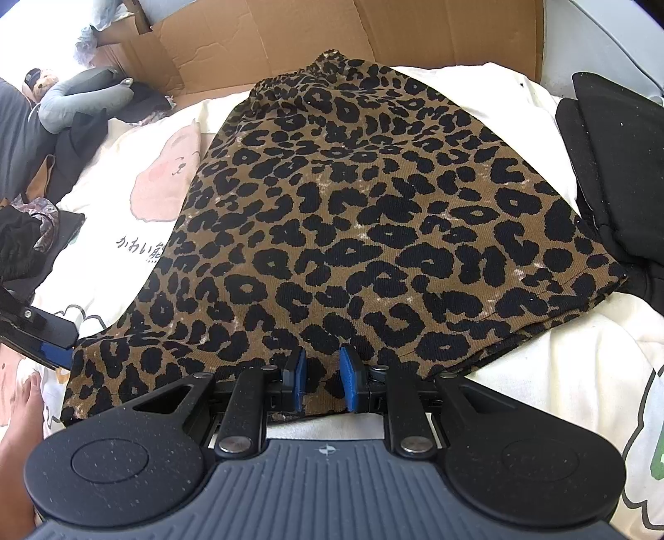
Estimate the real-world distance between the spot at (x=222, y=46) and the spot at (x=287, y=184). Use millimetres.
Roughly 514 mm
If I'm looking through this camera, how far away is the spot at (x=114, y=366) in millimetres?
Roughly 187 mm
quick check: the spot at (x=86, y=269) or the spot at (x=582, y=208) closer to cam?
The spot at (x=582, y=208)
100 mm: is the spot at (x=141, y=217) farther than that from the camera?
Yes
